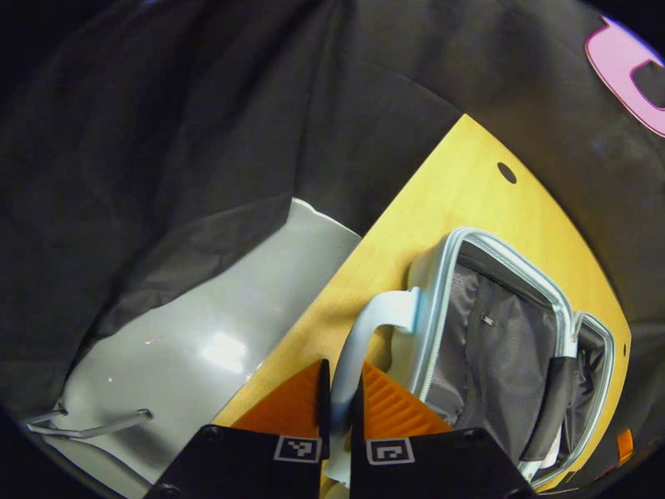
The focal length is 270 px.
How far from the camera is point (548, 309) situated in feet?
0.722

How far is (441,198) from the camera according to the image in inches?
12.36

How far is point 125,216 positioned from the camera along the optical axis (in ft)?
1.463

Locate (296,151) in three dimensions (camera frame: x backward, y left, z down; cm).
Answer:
(-72.8, 10.7, -32.2)

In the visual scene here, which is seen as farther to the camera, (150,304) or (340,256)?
(340,256)

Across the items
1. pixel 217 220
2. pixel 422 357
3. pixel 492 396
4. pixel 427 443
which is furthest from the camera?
pixel 217 220

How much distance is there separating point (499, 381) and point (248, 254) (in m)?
0.890

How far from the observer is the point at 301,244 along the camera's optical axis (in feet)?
3.318

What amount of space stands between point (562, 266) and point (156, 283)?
103.5 centimetres

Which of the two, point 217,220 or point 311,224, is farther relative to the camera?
point 311,224

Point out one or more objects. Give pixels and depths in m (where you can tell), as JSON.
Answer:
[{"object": "thin metal bar", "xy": [113, 425]}, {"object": "yellow table", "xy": [473, 187], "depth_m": 0.358}, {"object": "light blue suitcase", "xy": [436, 306], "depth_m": 0.155}]

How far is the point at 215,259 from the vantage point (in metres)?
0.825

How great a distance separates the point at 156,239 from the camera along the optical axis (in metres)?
0.579

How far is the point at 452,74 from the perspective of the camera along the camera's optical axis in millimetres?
416

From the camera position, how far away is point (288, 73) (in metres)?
0.458

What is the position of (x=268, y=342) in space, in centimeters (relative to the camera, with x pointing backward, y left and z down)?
(-83.1, 22.0, 34.9)

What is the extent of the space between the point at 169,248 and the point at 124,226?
182 mm

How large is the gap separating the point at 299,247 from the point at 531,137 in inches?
33.67
